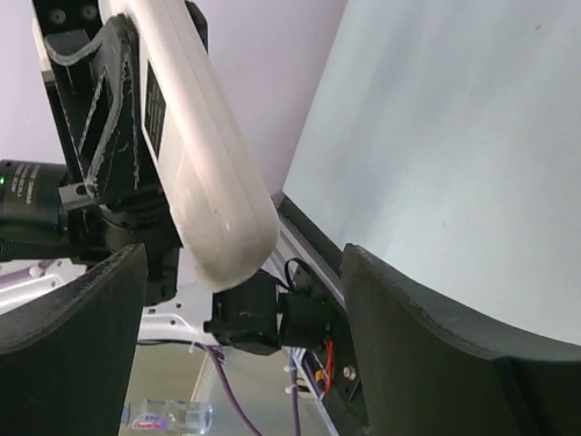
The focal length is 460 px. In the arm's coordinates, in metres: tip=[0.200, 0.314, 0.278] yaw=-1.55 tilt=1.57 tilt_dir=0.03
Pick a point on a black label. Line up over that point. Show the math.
Black label: at (155, 99)
Spot straight below the gripper: (243, 255)
Offset right in the picture ~ 0.024 m (as if seen from straight overhead; perspective puts the point's pixel left of the landing spot)
Offset up in the picture ~ 0.035 m
Picture right, in the arm's axes = (cos(yaw), sin(yaw)) = (cos(-1.55), sin(-1.55)) = (0.021, -1.000)
Picture up, in the arm's axes = (-sin(yaw), cos(yaw)) = (1.000, 0.021)
Move = offset right * picture right + offset up * picture up = 0.024 * (0.021, -1.000) + 0.035 * (1.000, 0.021) = (0.036, -0.023) m
New position = tip + move = (0.200, 0.314) + (0.036, -0.023) = (0.236, 0.291) m
Distance to move = sqrt(0.036**2 + (-0.023)**2) = 0.043 m
Lined up before the move (within 0.02 m)? 0.043 >= 0.02, so no
